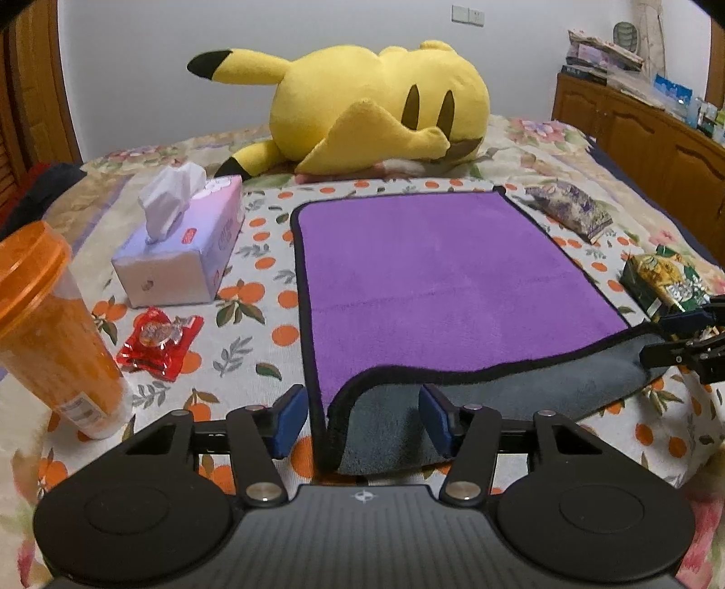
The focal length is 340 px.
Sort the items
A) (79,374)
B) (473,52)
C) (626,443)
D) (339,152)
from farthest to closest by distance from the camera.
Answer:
(473,52) → (339,152) → (626,443) → (79,374)

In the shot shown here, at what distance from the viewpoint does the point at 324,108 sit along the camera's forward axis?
17.10 inches

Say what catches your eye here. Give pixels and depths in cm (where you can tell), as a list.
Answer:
- yellow Pikachu plush (376, 109): 39.3 cm
- orange lidded tumbler (50, 331)
- orange-print cloth (268, 254): 32.6 cm
- red candy wrapper (159, 342): 22.0 cm

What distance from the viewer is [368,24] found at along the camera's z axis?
110.0cm

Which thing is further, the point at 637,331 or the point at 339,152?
the point at 339,152

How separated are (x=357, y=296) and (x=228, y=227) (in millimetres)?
150

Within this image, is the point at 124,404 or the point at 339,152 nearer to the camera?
the point at 124,404

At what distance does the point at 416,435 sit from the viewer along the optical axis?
0.167m

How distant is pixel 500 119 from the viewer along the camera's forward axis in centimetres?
82.1

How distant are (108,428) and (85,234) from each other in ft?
1.243

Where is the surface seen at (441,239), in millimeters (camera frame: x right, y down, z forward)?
(79, -78, 345)

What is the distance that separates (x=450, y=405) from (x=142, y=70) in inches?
70.99

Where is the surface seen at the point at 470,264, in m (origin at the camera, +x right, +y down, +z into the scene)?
(0.101, -0.047, 0.315)

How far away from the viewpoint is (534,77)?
1339 millimetres

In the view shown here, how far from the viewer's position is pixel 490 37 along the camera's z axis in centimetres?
118.0

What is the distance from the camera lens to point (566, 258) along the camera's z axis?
33.3cm

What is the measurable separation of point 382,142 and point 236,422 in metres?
0.450

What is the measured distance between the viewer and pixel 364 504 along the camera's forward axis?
0.057 meters
